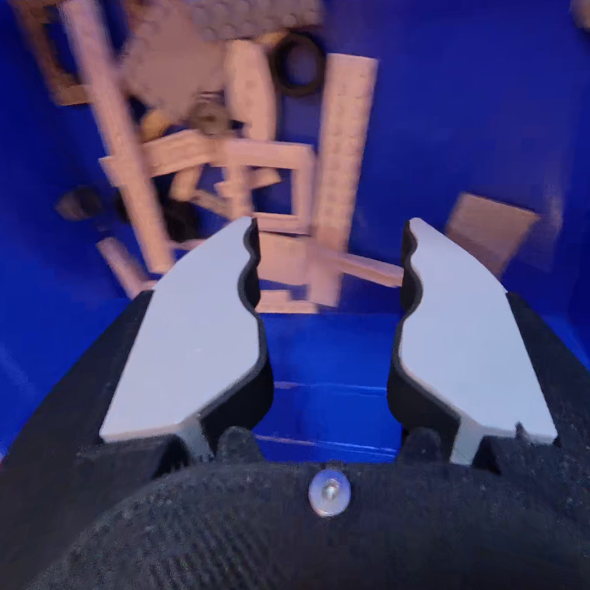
Say how far pixel [455, 448] is from pixel [267, 375]. Use centimeters. Digits only.
3.9

Is pixel [529, 244] nearer to the camera than pixel [338, 18], or the other way round?
pixel [338, 18]

Which is the more faraway one, pixel [428, 424] or pixel [312, 73]?
pixel [312, 73]

Say how far pixel [110, 404] is from pixel [312, 73]. Use centimeters. Digits only.
13.8

What is the distance between the camera and pixel [455, 448], in centimeters? Digits only.
6.8

What's the depth of pixel [110, 404] in this frame, in centimeters? Digits only.
7.2

